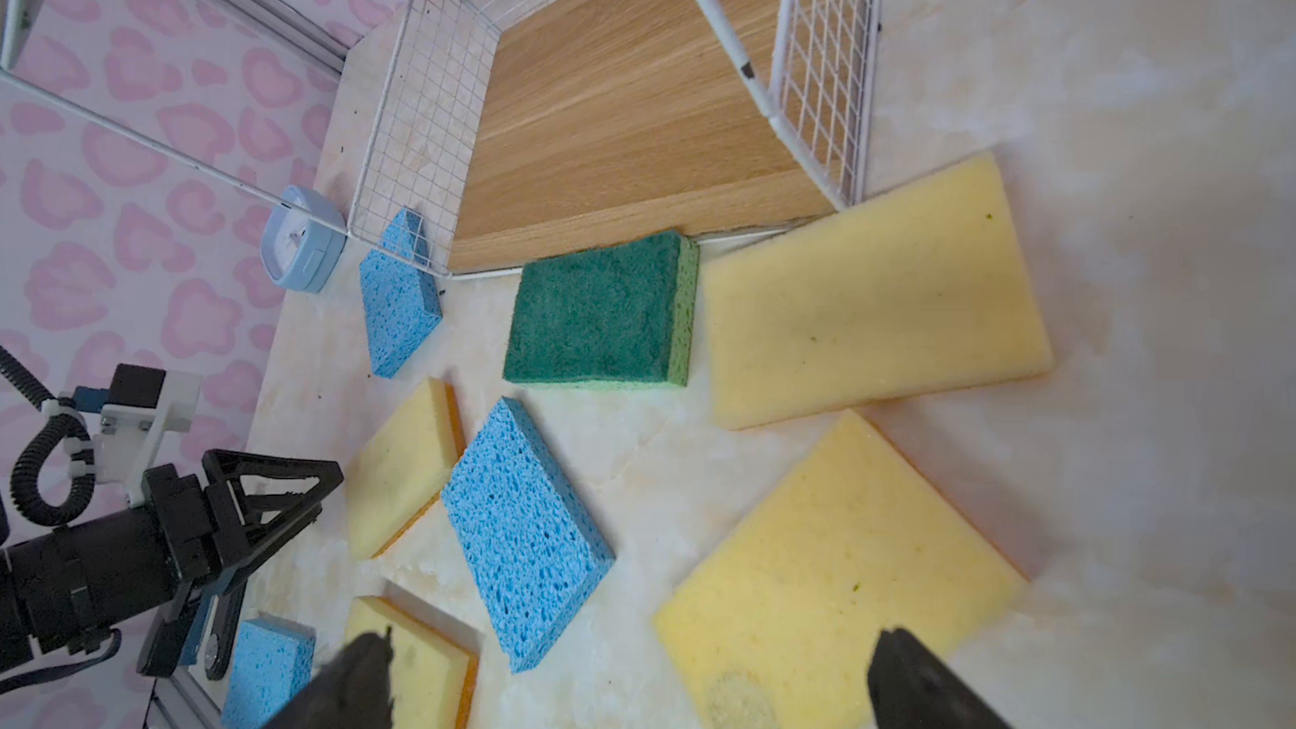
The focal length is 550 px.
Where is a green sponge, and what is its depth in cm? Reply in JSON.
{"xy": [602, 308], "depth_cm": 28.7}
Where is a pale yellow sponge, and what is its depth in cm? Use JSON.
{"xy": [853, 556], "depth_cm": 18.4}
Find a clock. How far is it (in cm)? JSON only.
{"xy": [302, 247], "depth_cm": 54.6}
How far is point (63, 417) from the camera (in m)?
0.312
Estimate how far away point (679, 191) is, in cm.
28.3
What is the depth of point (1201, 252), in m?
0.163
